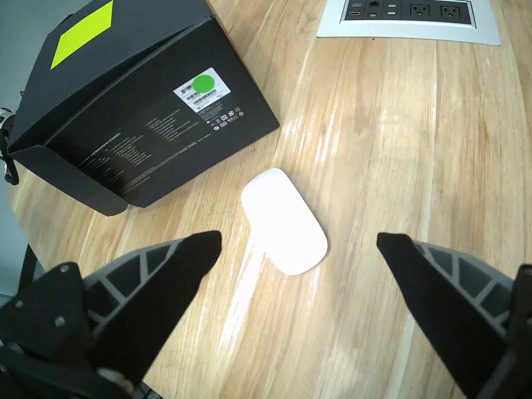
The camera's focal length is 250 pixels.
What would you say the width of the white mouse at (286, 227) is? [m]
0.066

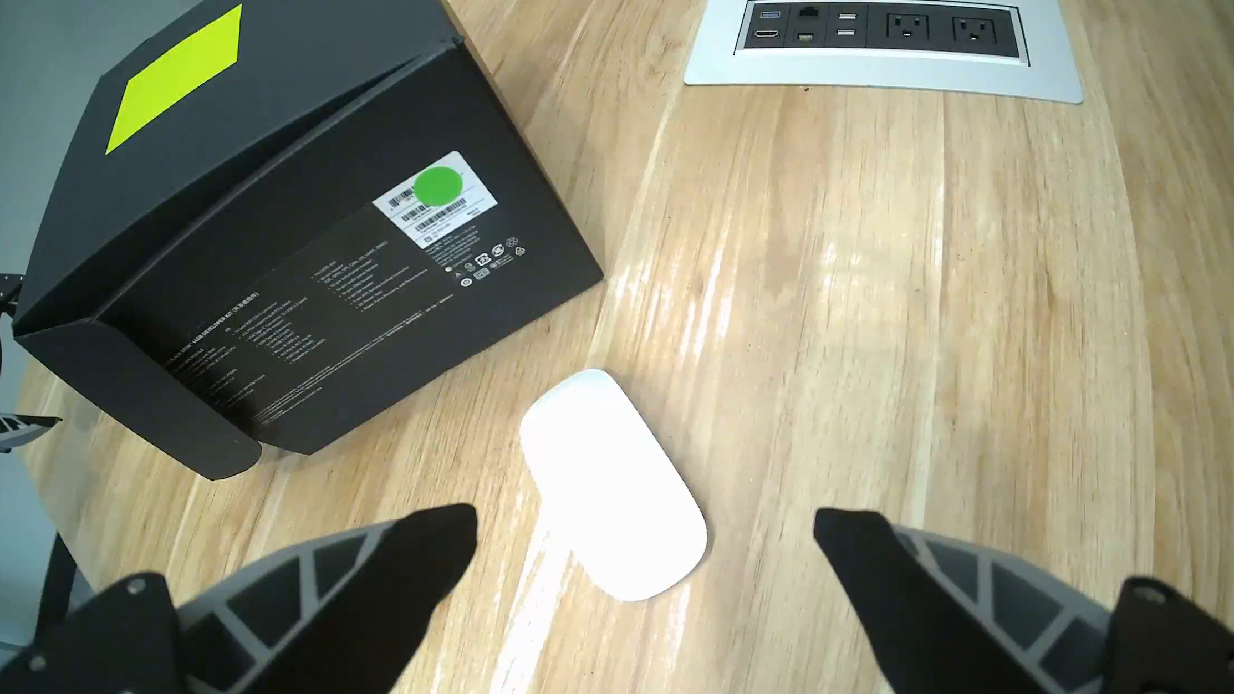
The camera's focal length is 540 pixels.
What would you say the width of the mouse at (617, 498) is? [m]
0.067

